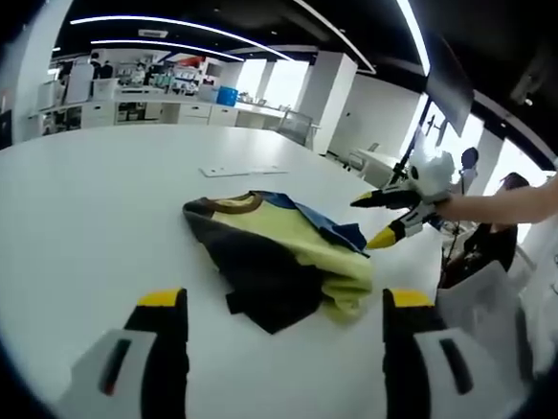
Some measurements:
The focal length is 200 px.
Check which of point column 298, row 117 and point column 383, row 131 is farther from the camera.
Point column 383, row 131
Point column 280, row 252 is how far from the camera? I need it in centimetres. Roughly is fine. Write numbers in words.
Twenty-five centimetres
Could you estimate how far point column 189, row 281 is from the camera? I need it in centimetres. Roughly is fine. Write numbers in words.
Twenty-three centimetres
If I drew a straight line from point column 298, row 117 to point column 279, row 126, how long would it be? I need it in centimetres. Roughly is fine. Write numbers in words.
Thirty-seven centimetres
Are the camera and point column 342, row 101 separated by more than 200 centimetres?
Yep
